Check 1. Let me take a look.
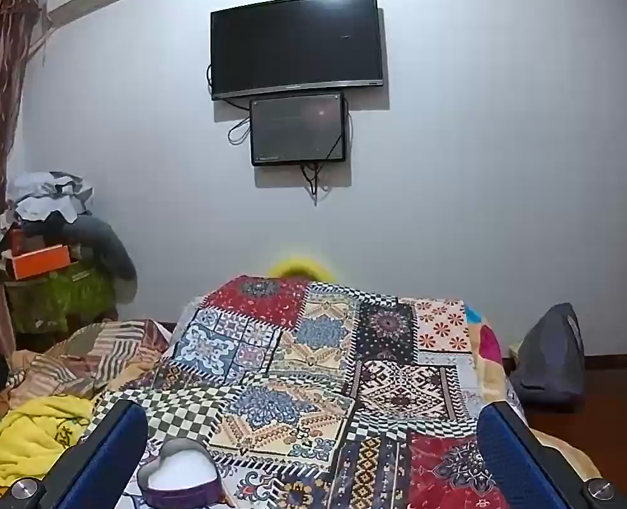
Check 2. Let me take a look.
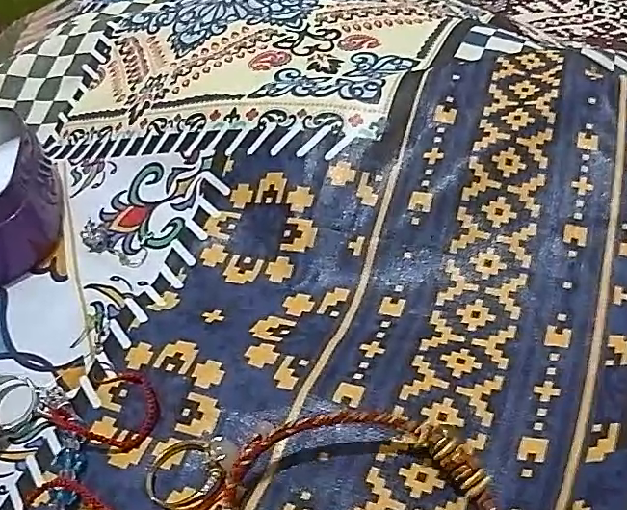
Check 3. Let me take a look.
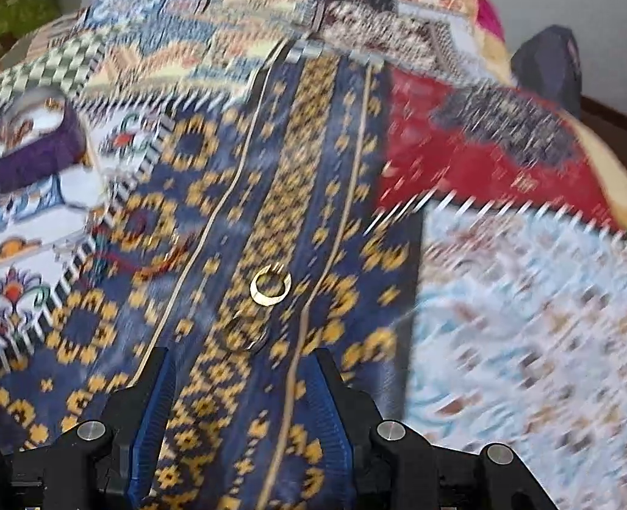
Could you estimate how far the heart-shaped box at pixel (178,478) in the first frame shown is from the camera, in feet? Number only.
1.3

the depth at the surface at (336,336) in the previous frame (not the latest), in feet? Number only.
0.6

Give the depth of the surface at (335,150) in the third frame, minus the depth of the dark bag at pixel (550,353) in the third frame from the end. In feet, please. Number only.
-3.7

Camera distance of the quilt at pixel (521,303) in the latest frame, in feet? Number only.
0.4

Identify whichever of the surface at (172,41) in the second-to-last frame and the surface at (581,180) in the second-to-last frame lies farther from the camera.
surface at (172,41) in the second-to-last frame

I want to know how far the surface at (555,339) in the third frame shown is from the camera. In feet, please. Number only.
0.4

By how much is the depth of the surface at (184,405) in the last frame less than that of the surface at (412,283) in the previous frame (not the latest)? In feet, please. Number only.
0.1

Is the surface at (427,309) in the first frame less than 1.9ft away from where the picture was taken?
no

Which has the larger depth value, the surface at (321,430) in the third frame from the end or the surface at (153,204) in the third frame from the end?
surface at (153,204) in the third frame from the end

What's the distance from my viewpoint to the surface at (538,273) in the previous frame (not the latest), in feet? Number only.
0.6

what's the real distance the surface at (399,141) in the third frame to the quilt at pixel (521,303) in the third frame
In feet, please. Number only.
0.5

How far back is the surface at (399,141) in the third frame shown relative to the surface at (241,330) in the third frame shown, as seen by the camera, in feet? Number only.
0.2

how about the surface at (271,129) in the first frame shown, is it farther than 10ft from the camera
no

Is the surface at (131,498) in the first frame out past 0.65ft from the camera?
yes

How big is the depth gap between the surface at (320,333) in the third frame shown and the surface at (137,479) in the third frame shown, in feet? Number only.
0.3

